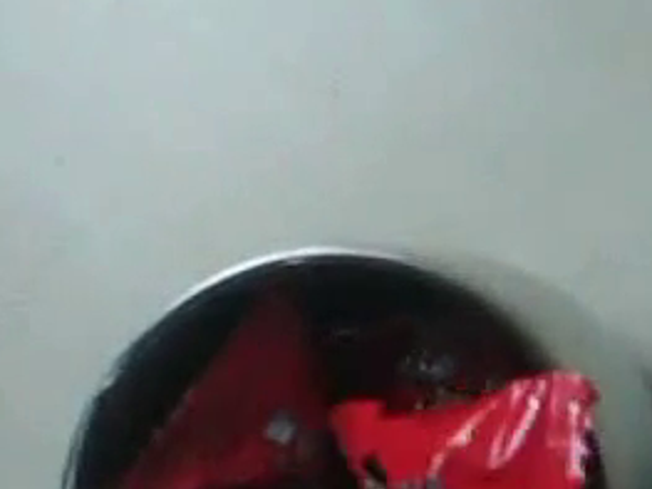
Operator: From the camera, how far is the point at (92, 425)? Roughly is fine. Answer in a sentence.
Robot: Looking through the camera, the point at (92, 425) is about 15 cm away.
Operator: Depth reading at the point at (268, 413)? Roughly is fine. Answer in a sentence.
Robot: The distance between the camera and the point at (268, 413) comes out to 15 cm.
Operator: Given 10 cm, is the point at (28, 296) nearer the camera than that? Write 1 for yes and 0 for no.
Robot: 0
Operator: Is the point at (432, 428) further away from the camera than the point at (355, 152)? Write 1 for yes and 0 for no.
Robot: 0
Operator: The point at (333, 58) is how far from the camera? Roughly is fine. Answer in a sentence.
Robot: Relative to the camera, the point at (333, 58) sits at a depth of 23 cm.
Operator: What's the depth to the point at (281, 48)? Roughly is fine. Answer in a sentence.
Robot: Measured from the camera, the point at (281, 48) is 23 cm away.
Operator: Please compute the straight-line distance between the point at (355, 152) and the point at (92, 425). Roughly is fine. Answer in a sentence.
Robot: Measured in 3D, the distance from the point at (355, 152) to the point at (92, 425) is 9 cm.
